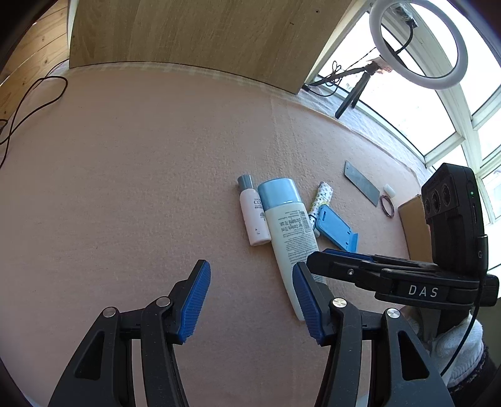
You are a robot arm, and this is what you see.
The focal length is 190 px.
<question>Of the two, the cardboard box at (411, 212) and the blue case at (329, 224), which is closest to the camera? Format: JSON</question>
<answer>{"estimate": "blue case"}</answer>
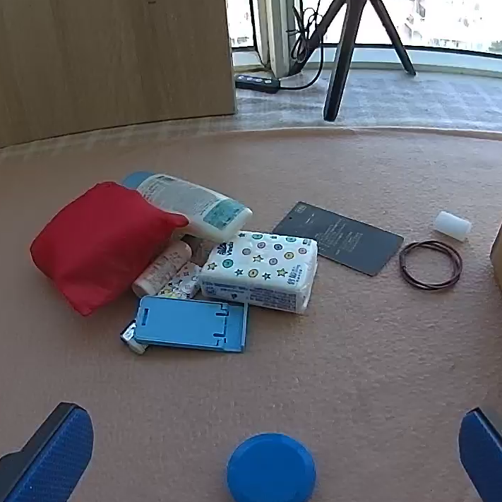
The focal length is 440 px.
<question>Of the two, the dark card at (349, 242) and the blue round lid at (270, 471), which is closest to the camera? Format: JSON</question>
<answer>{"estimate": "blue round lid"}</answer>
